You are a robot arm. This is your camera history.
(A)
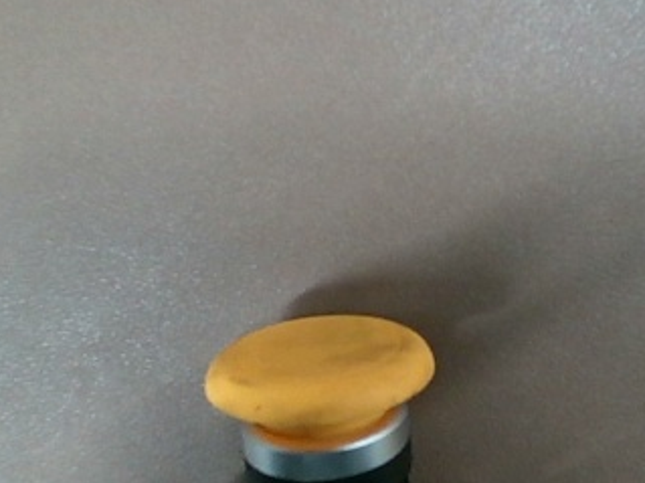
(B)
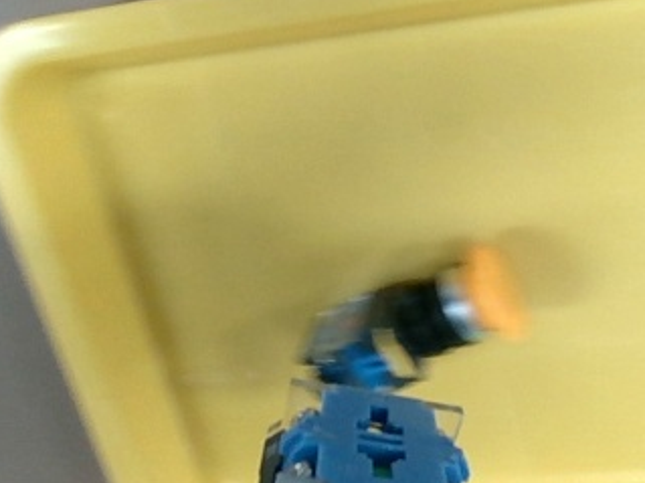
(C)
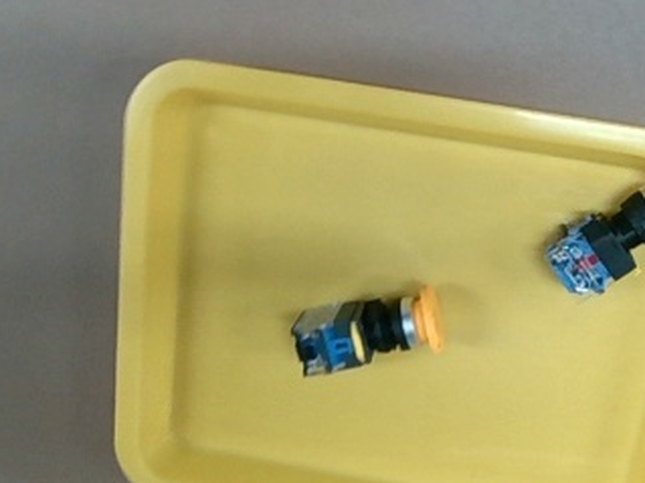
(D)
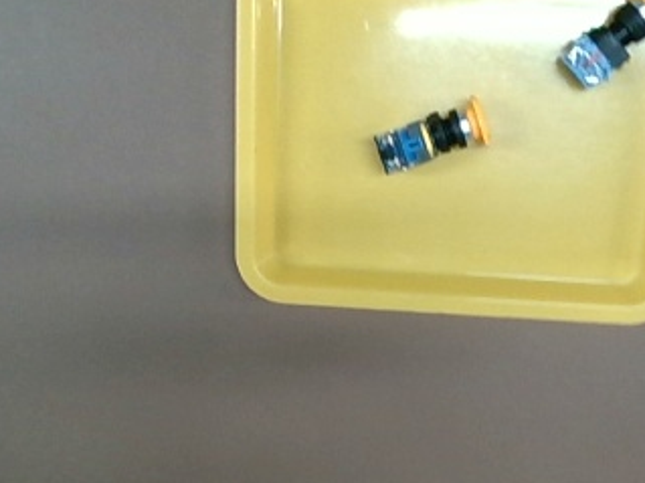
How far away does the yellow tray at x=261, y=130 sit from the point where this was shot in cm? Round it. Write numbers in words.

fifty-nine centimetres

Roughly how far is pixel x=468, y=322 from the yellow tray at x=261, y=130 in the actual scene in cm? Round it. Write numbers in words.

twenty-two centimetres

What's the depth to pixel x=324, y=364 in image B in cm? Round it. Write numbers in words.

thirty centimetres

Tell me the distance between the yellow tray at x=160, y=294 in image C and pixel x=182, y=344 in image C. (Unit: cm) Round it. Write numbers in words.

four centimetres

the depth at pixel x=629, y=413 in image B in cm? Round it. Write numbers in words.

thirty-two centimetres

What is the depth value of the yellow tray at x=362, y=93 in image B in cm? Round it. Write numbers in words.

twenty-nine centimetres

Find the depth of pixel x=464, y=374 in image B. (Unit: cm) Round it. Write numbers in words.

thirty-three centimetres

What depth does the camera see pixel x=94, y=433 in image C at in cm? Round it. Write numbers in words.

fifty-one centimetres

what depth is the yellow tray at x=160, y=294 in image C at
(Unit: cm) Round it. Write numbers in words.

forty-seven centimetres

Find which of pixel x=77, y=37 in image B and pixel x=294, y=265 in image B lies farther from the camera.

pixel x=294, y=265 in image B

